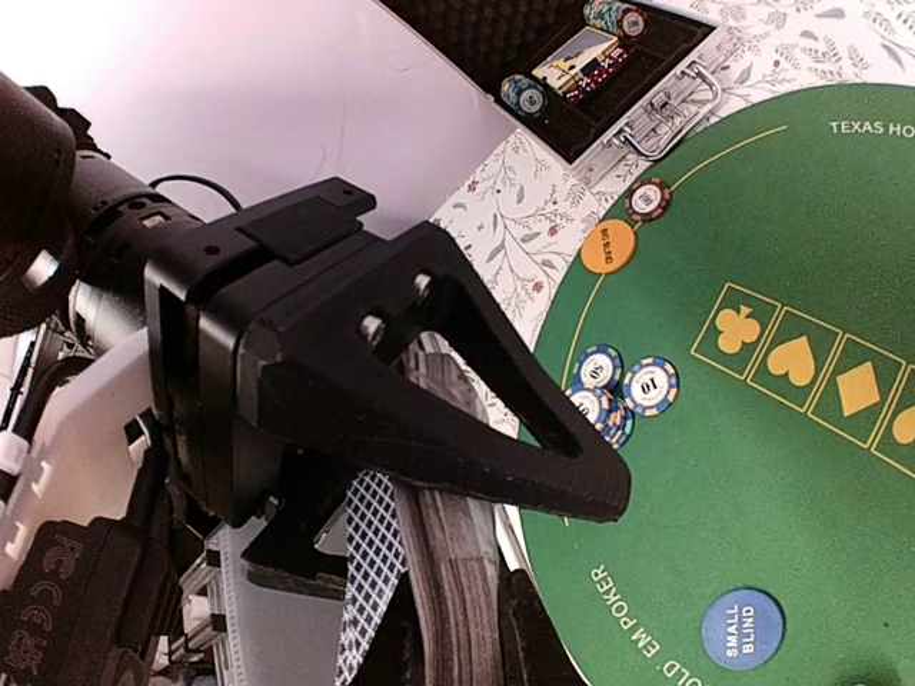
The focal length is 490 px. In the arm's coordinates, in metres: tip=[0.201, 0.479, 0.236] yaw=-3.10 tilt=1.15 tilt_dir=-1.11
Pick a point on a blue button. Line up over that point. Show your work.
Blue button: pixel (745, 622)
Going straight down, the gripper lands at: (723, 571)
Offset right in the picture ≈ 0.011 m
Offset up in the picture ≈ -0.032 m
Picture right, in the arm's axes = (cos(yaw), sin(yaw)) = (cos(-3.10), sin(-3.10)) = (-0.999, -0.042)
Picture up, in the arm's axes = (-sin(yaw), cos(yaw)) = (0.042, -0.999)
Move = offset right · picture right + offset up · picture up = 0.011 · (-0.999, -0.042) + (-0.032) · (0.042, -0.999) = (-0.012, 0.032) m
Goal = tip + move = (0.201, 0.479) + (-0.012, 0.032) = (0.189, 0.511) m
Length of the move = √((-0.012)² + 0.032²) = 0.034 m
Lined up before the move (within 0.02 m)? 0.034 ≥ 0.02, so no
